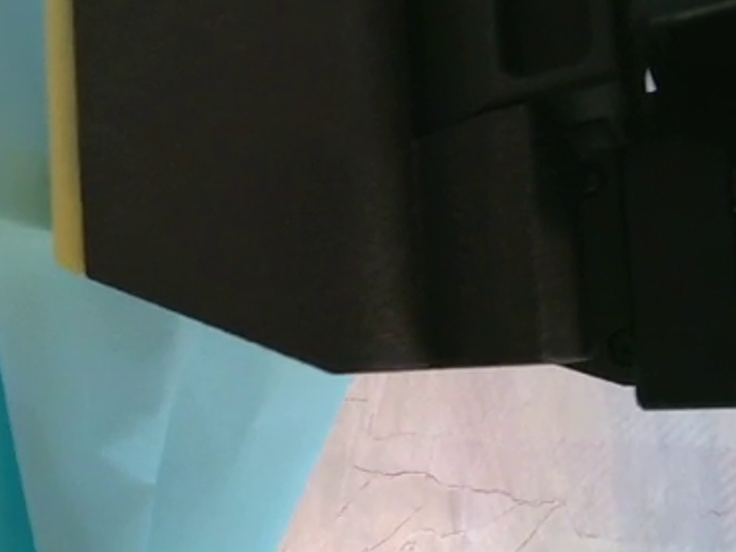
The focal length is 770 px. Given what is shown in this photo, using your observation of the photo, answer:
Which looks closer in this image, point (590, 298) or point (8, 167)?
point (590, 298)

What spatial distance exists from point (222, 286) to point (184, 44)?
2.4cm

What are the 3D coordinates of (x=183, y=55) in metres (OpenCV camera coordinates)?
(-0.018, -0.021, 0.075)

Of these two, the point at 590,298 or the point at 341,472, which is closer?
the point at 590,298

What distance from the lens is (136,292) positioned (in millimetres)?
78

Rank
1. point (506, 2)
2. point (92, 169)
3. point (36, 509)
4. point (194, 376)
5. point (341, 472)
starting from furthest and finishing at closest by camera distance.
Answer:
point (341, 472)
point (194, 376)
point (36, 509)
point (92, 169)
point (506, 2)

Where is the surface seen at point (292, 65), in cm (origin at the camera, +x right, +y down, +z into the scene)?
(-0.7, -1.8, 6.8)

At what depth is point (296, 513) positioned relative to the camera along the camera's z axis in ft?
0.476

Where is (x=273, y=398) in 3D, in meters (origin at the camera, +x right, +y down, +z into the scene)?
(-0.018, 0.023, 0.144)

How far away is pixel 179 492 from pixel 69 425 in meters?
0.024

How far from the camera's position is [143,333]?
0.122m

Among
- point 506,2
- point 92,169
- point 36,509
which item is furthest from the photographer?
point 36,509

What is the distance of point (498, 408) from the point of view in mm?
213

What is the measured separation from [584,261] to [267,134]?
29mm

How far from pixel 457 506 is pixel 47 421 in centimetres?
11.5

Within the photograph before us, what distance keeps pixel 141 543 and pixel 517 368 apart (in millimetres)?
135

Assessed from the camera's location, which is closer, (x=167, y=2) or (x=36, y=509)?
(x=167, y=2)

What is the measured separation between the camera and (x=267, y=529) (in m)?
0.139

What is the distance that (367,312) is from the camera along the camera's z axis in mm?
63

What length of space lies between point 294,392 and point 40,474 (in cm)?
5.6

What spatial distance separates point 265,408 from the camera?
0.142 metres

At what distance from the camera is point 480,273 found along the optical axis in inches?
2.46

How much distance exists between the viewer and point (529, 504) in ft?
0.729
